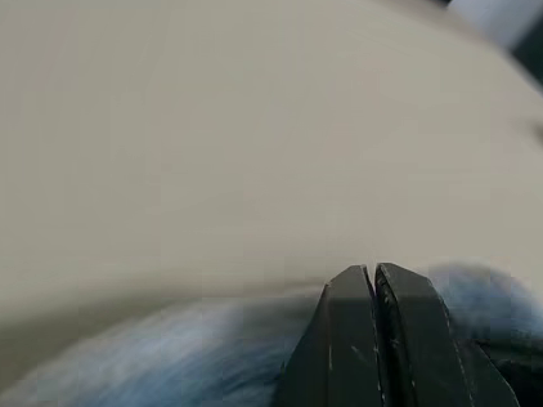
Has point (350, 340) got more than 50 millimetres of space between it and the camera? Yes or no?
yes

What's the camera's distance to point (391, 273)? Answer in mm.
86

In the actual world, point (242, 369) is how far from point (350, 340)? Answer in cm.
2.3

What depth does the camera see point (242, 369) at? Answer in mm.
83

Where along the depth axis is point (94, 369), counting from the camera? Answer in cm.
7.8

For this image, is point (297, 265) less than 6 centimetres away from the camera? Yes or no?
no

